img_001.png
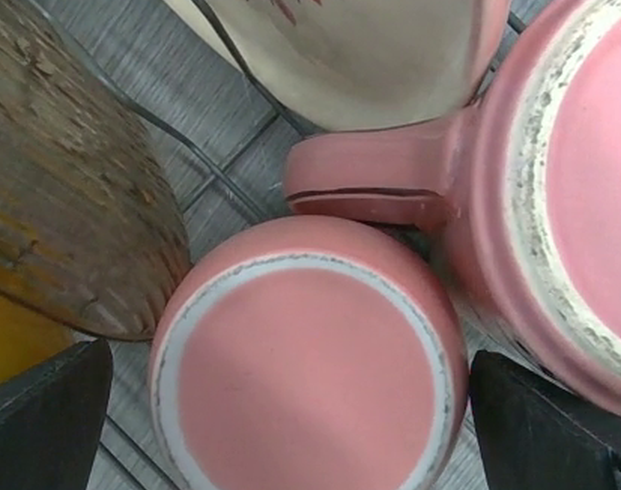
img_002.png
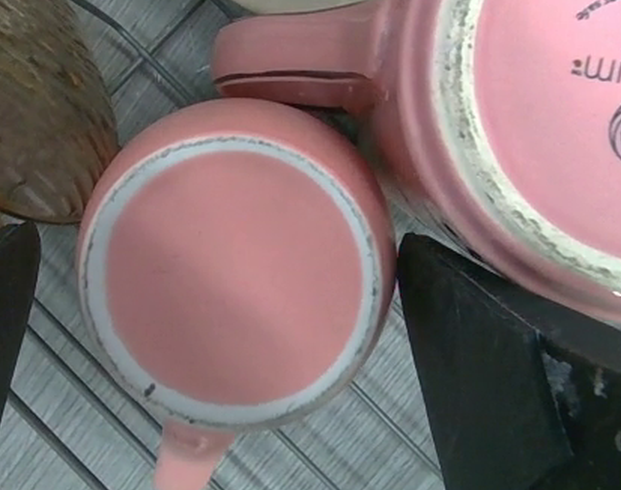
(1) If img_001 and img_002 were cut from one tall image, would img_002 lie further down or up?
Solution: down
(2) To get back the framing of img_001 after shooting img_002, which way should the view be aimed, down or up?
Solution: up
